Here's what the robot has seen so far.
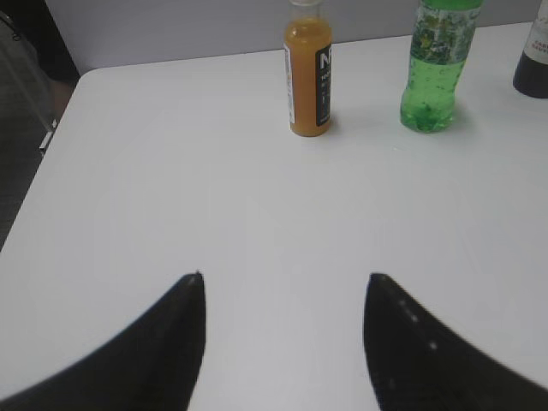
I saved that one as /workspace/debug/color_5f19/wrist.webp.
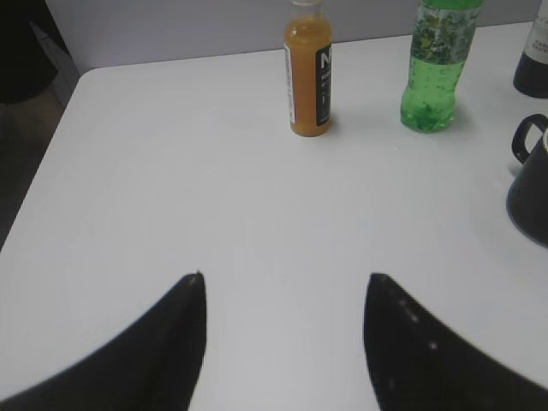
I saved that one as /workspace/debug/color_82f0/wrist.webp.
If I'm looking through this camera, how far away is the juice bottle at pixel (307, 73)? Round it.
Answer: Depth: 42 centimetres.
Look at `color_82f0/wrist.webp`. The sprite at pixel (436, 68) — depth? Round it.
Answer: That's 41 centimetres.
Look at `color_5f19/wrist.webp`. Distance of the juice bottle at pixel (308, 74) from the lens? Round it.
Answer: Depth: 42 centimetres.
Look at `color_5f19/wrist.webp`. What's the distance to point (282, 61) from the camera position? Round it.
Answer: Roughly 60 centimetres from the viewpoint.
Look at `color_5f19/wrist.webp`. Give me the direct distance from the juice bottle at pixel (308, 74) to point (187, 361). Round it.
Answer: Around 37 centimetres.
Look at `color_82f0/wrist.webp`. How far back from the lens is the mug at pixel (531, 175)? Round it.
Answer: It's roughly 34 centimetres from the lens.
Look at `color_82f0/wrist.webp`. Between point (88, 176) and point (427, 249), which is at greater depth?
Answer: Probably point (88, 176).
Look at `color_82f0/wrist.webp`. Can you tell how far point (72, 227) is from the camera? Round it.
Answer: Roughly 40 centimetres from the viewpoint.
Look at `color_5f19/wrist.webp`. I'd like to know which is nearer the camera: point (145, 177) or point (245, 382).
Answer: Point (245, 382) is in front.
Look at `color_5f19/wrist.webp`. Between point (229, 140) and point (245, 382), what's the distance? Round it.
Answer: Roughly 27 centimetres.
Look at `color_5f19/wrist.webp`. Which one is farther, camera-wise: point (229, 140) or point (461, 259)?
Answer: Point (229, 140) is further.
